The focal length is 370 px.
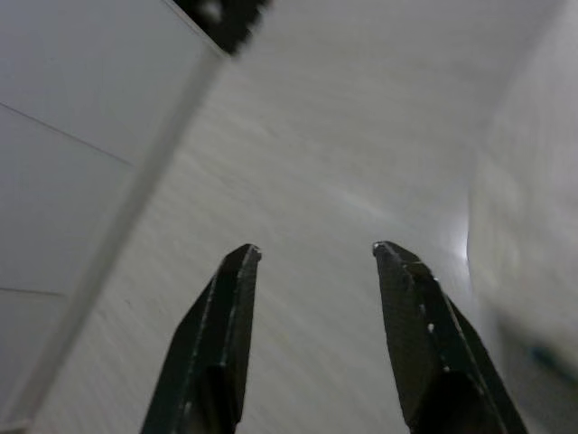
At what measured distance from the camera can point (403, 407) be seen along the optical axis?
8.1cm

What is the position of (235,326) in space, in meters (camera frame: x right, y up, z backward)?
(-0.011, -0.022, -0.075)

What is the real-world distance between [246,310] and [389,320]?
3.7 cm

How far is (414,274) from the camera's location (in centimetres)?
8.5

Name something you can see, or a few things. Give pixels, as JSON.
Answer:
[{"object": "white panel", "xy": [73, 118]}]

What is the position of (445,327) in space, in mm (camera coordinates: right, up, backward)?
(30, -21, -73)

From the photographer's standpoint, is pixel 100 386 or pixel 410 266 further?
pixel 100 386

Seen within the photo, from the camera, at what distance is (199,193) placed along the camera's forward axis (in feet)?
2.864

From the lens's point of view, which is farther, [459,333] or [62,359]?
[62,359]

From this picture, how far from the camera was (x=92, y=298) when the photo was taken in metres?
0.958

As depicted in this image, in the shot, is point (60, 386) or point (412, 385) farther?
point (60, 386)

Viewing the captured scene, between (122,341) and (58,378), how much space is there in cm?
24.0

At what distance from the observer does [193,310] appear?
0.259 ft

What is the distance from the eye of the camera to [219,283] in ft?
0.275

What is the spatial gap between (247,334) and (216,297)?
0.042 ft

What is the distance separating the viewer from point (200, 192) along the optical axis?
34.39 inches

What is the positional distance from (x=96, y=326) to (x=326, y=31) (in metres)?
0.893

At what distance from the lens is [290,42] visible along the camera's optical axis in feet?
2.908
